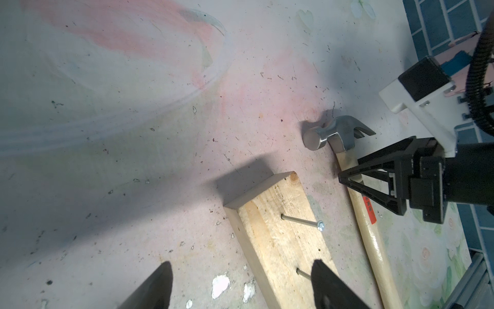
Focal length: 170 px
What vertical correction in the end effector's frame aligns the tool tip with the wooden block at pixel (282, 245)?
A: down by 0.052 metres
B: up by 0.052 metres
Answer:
A
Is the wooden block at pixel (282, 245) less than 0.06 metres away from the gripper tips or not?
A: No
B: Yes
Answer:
A
